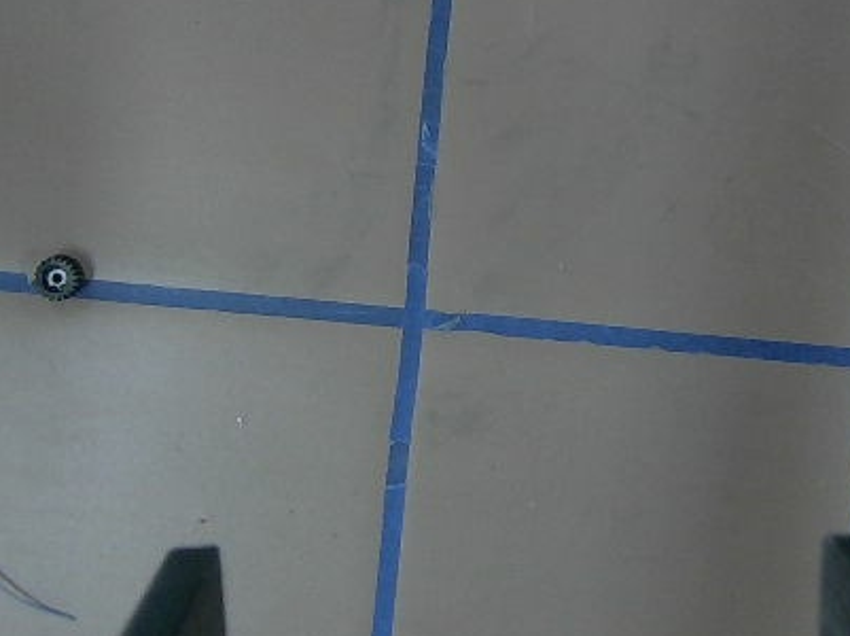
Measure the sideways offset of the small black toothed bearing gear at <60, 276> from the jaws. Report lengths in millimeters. Best guess: 199 mm left.
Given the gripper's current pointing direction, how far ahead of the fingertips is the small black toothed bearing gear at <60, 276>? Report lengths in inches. Still 12.6 in.
